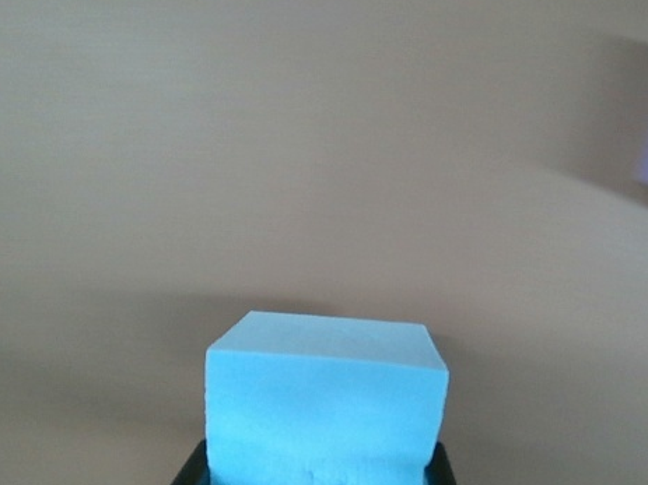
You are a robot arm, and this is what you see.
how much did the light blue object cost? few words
Can't tell from the photo
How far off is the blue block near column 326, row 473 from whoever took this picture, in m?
~0.134 m
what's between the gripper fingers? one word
Block
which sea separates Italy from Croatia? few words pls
The Adriatic Sea
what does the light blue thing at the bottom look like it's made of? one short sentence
It looks like it's made of foam.
